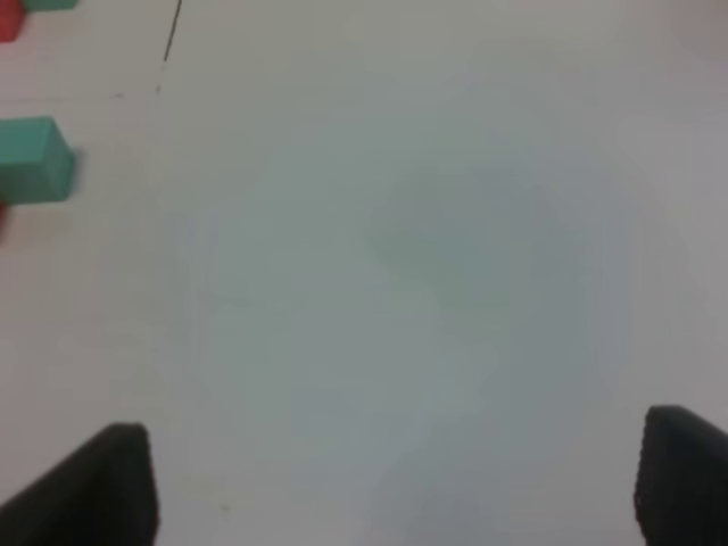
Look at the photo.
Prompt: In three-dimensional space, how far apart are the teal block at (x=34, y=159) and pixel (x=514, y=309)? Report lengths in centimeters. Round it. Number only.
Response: 31

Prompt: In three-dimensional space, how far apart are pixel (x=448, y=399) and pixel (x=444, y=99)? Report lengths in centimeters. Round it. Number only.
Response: 24

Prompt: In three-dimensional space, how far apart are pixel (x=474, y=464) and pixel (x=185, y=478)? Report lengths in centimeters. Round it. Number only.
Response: 15

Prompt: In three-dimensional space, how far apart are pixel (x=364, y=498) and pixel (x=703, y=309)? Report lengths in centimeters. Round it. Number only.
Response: 23

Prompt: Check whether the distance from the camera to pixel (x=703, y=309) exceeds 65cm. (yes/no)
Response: no

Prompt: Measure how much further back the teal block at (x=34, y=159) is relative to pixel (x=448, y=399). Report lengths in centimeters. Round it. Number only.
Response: 6

